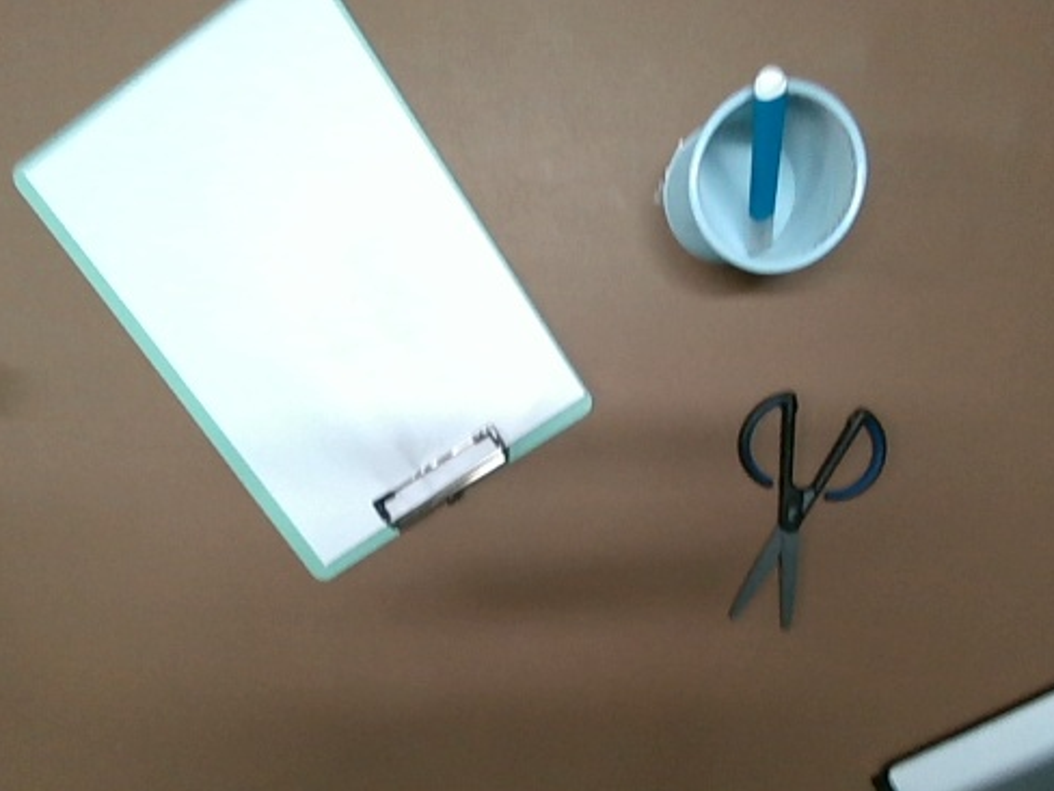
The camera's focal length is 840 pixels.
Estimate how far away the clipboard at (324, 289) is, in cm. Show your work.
Real size: about 30.9 cm
Endpoints: (154, 62), (470, 484)
Apparent size = sqrt((470 - 154)^2 + (484 - 62)^2) = 527 px
Distance from the camera = focal length * real size / apparent size = 840 * 30.9 / 527 = 49.3 cm
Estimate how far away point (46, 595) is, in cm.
56.7
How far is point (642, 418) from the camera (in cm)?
54.5
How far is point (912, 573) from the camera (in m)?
0.577
